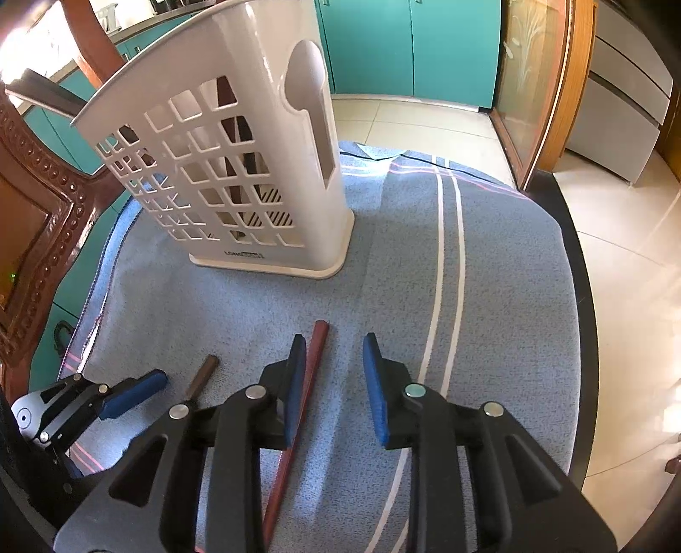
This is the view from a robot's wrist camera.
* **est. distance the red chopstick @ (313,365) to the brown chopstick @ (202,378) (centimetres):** 7.1
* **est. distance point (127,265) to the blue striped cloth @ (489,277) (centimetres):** 29.6
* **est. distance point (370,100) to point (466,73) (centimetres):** 52.9
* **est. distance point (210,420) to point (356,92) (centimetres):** 147.6
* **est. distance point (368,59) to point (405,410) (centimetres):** 139.5
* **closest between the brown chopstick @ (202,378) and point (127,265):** brown chopstick @ (202,378)
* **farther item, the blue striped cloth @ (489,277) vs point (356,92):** point (356,92)
